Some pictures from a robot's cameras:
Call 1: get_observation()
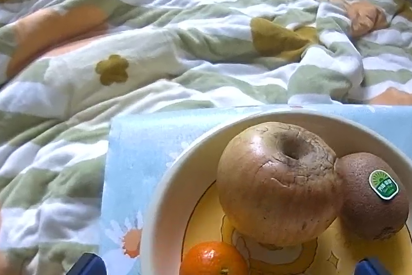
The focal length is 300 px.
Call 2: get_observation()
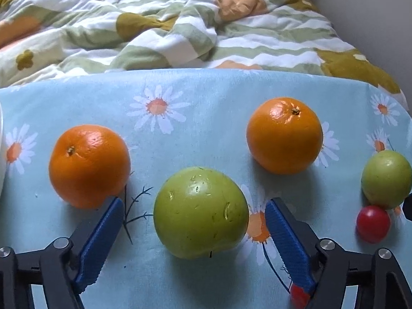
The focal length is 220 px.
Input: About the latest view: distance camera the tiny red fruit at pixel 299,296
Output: 10 cm
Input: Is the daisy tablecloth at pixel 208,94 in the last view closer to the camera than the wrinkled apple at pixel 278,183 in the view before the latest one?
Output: no
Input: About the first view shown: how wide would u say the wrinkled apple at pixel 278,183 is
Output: 7 cm
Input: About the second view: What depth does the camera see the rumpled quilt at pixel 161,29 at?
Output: 47 cm
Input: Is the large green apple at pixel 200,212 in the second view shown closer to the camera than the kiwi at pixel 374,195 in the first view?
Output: yes
